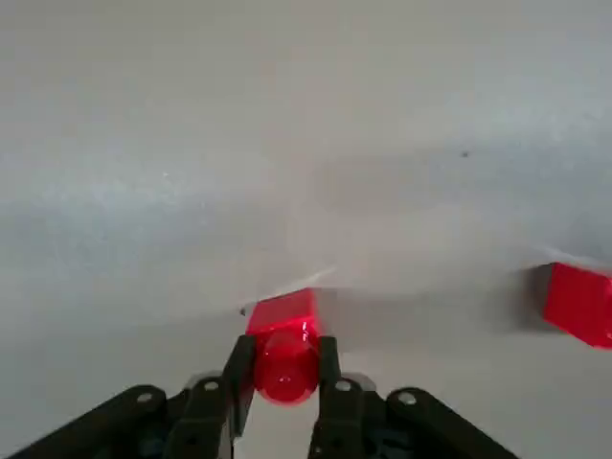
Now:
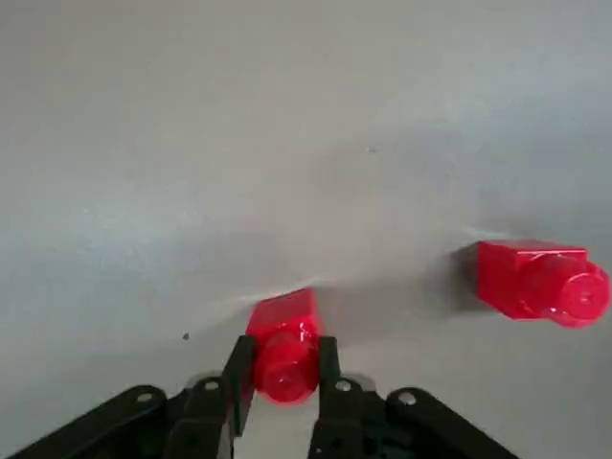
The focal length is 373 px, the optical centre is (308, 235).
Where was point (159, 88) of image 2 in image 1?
[256, 58]
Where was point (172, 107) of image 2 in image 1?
[267, 80]
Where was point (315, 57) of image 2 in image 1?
[421, 51]
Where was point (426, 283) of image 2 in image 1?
[493, 296]
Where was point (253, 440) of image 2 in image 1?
[293, 425]
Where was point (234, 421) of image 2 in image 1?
on the gripper
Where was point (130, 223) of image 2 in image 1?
[204, 192]
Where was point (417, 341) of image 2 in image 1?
[473, 352]
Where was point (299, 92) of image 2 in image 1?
[399, 84]
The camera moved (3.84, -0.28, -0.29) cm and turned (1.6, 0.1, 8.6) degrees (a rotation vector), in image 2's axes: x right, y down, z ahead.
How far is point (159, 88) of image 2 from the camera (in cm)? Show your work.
Match in image 1: (256, 58)
Lens distortion: small
With the camera's turn undone = (256, 58) rotated by (-1.6, -0.1, -8.6) degrees = (231, 80)
Shift in x = 231 - 159 = 72 px
Pixels from centre = 231 - 308 = -77 px
Depth = (focal length * move right - pixels from centre * move ahead) / shift = (373 * 3.84 - (-77) * (-0.29)) / 72 = (1432.32 - 22.33) / 72 = 1409.99 / 72 = 19.6 cm
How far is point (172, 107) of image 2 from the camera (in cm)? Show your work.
Match in image 1: (267, 80)
Lens distortion: small
With the camera's turn undone = (267, 80) rotated by (-1.6, -0.1, -8.6) degrees = (245, 100)
Shift in x = 245 - 172 = 73 px
Pixels from centre = 245 - 308 = -63 px
Depth = (focal length * move right - pixels from centre * move ahead) / shift = (373 * 3.84 - (-63) * (-0.29)) / 73 = (1432.32 - 18.27) / 73 = 1414.05 / 73 = 19.4 cm
